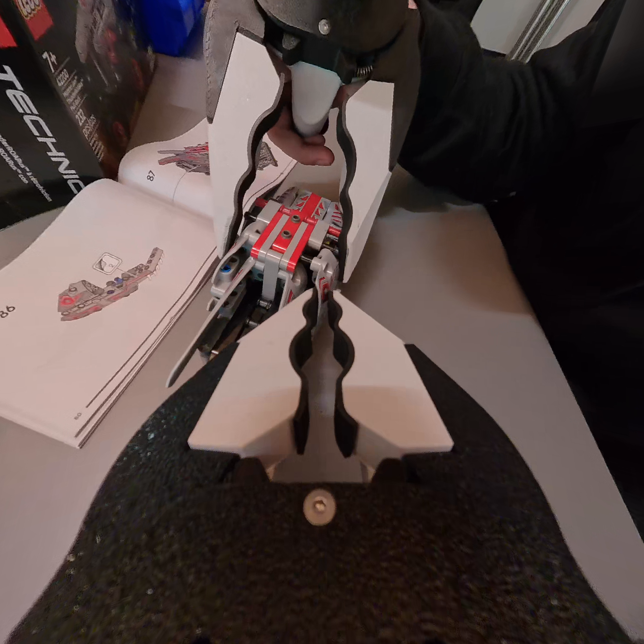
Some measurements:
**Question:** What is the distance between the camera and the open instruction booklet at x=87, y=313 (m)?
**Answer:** 0.197

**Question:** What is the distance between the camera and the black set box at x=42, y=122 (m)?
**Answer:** 0.192

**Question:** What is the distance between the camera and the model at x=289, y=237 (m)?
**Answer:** 0.153

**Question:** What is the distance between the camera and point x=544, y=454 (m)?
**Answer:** 0.217

